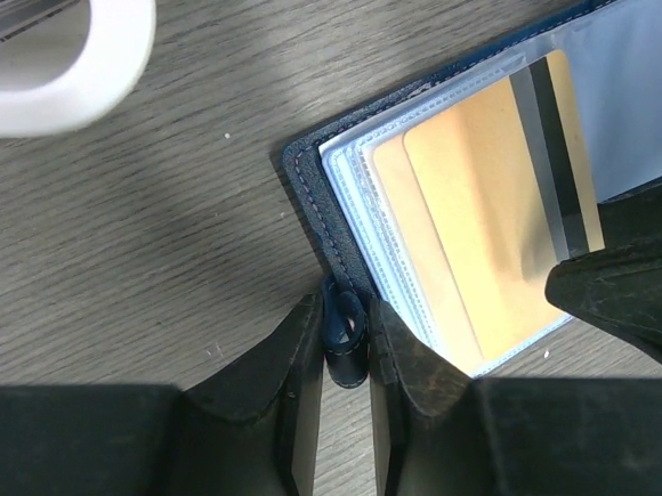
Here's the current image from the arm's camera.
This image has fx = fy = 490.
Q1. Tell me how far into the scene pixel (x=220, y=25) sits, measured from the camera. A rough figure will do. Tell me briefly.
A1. I'd estimate 12 centimeters.

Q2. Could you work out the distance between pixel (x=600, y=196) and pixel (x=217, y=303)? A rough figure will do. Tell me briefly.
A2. approx 13 centimeters

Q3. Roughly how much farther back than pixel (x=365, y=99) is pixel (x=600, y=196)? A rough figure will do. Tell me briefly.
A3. It's 2 centimeters deeper.

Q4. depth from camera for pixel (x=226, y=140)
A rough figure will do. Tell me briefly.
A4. Its depth is about 13 centimeters.

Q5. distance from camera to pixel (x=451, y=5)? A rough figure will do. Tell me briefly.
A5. Close to 13 centimeters.

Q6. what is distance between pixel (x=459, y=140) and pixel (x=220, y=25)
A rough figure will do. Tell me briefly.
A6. approx 7 centimeters

